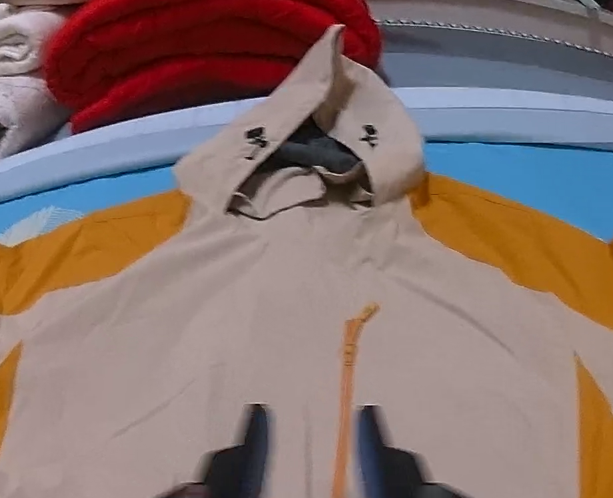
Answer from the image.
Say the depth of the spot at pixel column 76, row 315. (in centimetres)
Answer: 32.3 cm
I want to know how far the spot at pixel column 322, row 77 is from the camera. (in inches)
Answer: 19.1 in
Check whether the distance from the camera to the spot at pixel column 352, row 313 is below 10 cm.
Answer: no
